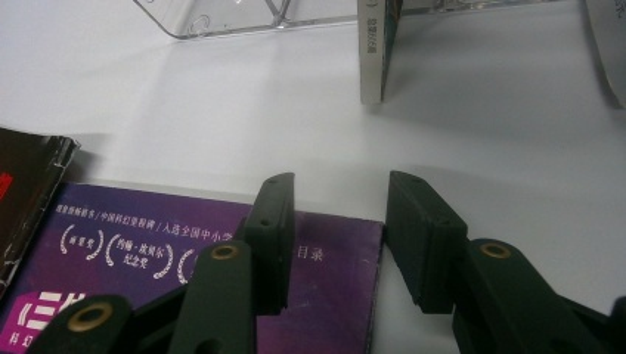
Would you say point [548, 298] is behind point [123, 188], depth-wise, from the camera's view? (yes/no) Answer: No.
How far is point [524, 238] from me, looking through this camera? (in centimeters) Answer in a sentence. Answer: Point [524, 238] sits 9.4cm from the camera.
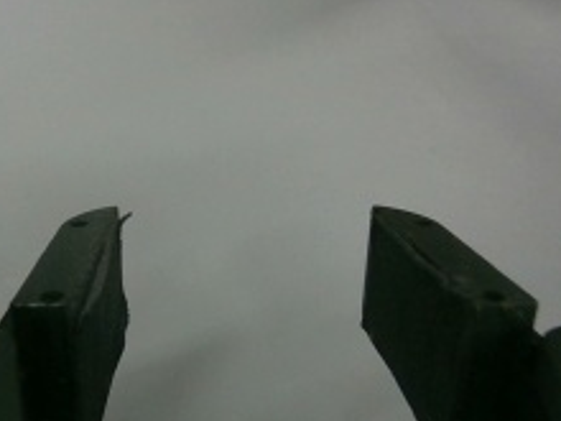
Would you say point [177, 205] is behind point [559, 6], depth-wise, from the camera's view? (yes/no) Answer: No.
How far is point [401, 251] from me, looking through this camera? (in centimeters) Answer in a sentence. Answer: Point [401, 251] sits 8.8cm from the camera.
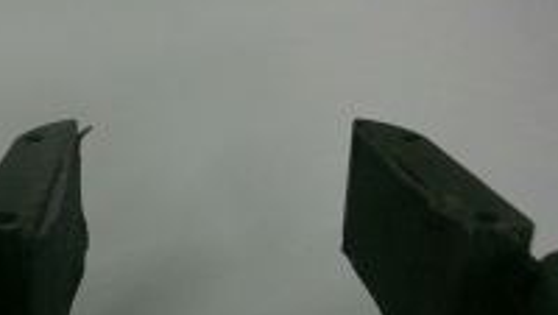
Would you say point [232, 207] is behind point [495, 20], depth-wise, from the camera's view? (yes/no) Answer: No.
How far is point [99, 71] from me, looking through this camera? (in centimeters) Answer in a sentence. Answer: Point [99, 71] sits 14.9cm from the camera.
